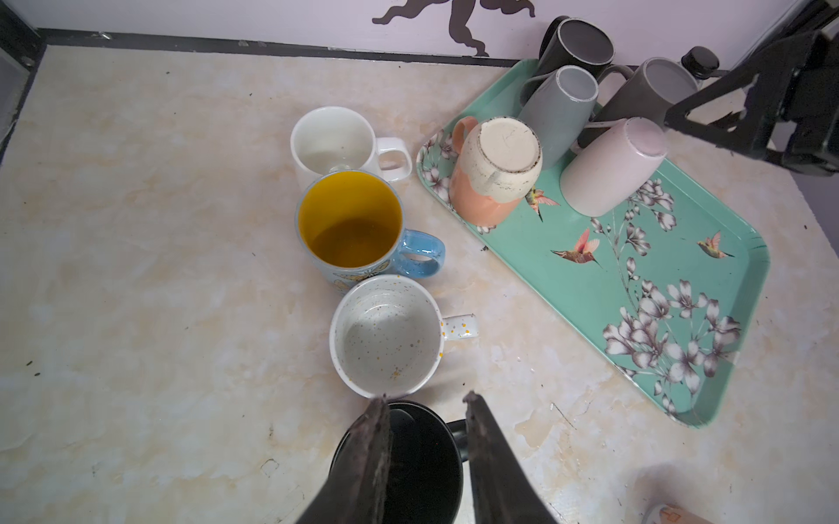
Moving sideways, through which edge could the tray located at [662, 297] leave the frame only after the longer trip: left or right?
left

A graduated filter darkens the photo progressively toward its top edge. Which of the stoneware mug located at [389, 330] or the pink mug located at [499, 149] gets darkened more?
the pink mug

